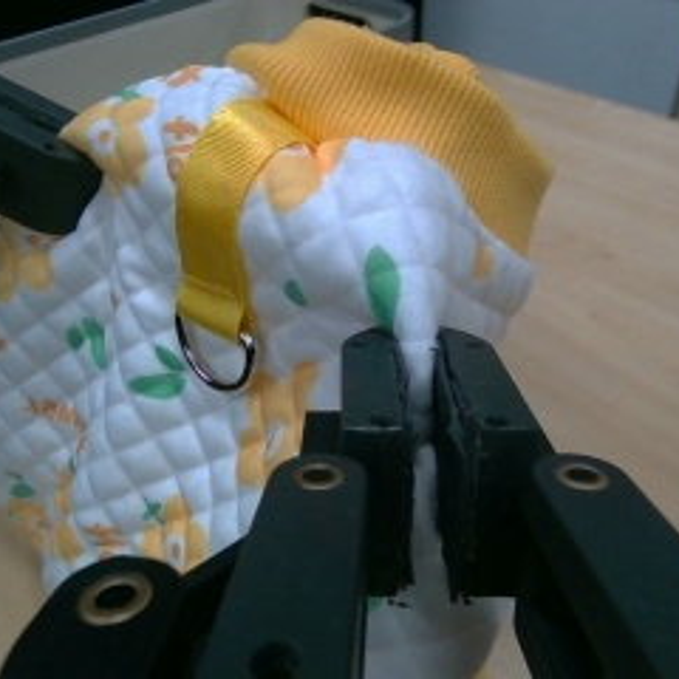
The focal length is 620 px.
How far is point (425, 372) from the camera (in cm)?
10.5
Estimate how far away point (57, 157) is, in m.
0.129
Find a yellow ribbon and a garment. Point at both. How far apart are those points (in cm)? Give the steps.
Yellow ribbon: at (247, 134), depth ≈ 11.8 cm
Garment: at (123, 459), depth ≈ 16.0 cm
Offset in the image plane ≈ 8.1 cm
Depth offset = 16.0 - 11.8 = 4.2 cm
Total distance = √(offset in the image plane² + depth offset²) = √(8.1² + 4.2²) = 9.1 cm
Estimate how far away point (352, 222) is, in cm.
11.0
